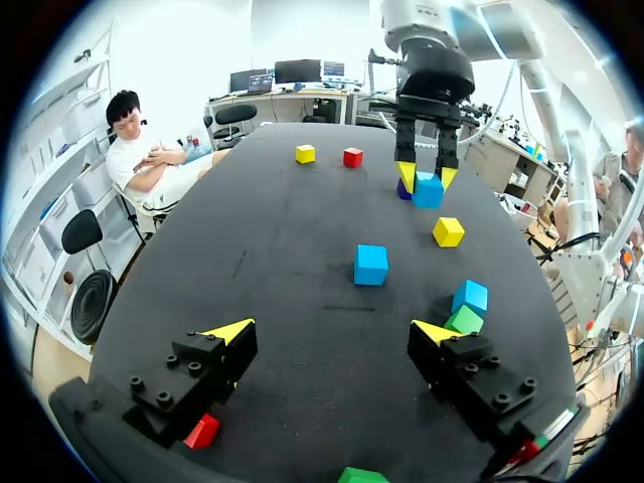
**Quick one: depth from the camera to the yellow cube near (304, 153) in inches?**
It's about 15.8 in away.

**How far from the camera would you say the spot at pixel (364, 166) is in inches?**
About 16.5 in from the camera.

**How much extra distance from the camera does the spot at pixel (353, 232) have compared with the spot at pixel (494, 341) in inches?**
My estimate is 4.3 in.

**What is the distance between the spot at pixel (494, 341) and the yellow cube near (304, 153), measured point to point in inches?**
About 17.6 in.

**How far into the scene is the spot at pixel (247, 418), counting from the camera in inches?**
I'd estimate 4.8 in.

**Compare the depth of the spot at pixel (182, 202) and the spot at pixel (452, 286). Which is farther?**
The spot at pixel (182, 202), it's more distant.

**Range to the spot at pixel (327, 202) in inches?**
Maybe 12.6 in.

